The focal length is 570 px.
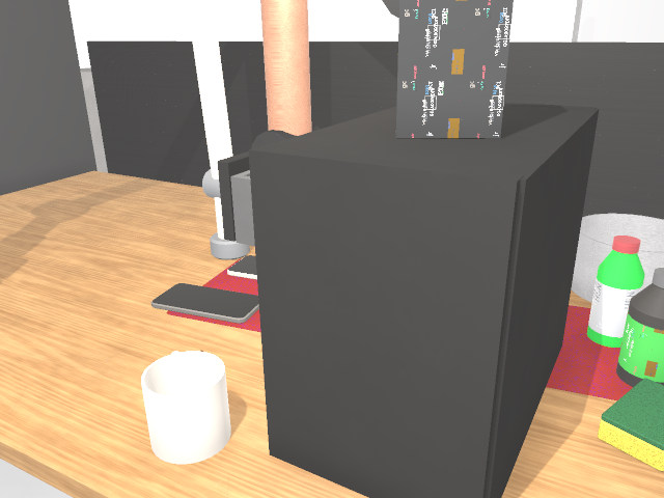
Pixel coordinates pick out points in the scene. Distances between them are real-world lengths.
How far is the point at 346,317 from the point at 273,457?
19.2 cm

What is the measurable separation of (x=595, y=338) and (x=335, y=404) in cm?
42.0

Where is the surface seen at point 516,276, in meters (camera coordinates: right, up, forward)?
(0.122, -0.018, 0.379)

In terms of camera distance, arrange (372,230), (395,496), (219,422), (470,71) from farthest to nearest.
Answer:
(219,422) → (395,496) → (470,71) → (372,230)

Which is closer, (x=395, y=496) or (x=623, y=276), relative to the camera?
(x=395, y=496)

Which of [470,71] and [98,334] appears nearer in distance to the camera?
[470,71]

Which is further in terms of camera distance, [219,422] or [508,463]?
[219,422]

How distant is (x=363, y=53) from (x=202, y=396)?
895 millimetres

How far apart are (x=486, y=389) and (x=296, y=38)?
78.4 centimetres

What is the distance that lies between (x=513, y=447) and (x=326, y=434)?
0.17m

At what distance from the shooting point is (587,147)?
595mm

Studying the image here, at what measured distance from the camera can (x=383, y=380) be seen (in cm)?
45.1

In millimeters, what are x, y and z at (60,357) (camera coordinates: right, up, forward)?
(-344, -137, 723)

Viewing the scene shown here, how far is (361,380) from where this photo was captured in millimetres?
462

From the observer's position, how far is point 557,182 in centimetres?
46.1

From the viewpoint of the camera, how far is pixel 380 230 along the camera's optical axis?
407 mm

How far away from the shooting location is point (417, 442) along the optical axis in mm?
454

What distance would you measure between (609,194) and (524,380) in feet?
2.31

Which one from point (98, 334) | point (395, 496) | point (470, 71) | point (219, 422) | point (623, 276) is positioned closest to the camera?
point (470, 71)

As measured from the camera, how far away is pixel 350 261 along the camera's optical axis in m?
0.43

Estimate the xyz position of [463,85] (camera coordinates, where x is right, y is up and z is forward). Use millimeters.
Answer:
(106, 131, 459)

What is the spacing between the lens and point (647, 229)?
0.91m

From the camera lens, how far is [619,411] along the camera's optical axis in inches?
22.13
